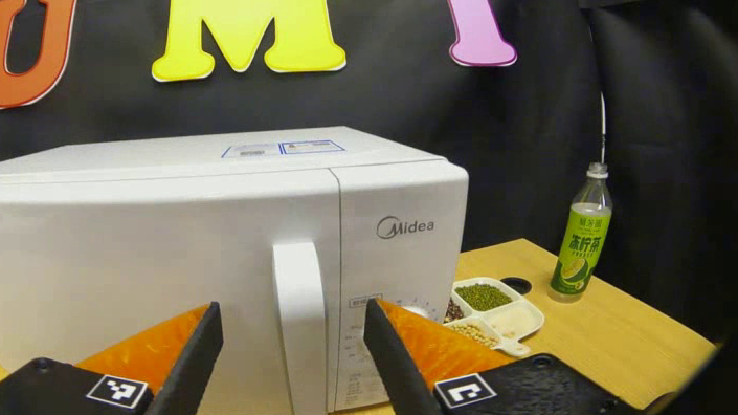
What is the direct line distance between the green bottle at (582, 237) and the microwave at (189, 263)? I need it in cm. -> 40.7 cm
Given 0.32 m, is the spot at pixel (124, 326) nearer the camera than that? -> yes
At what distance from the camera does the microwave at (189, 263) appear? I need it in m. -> 0.136 m
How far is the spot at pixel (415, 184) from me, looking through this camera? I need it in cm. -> 15.6 cm
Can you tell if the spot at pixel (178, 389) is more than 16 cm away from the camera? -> no
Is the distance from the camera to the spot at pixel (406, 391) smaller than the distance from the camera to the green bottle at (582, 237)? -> yes
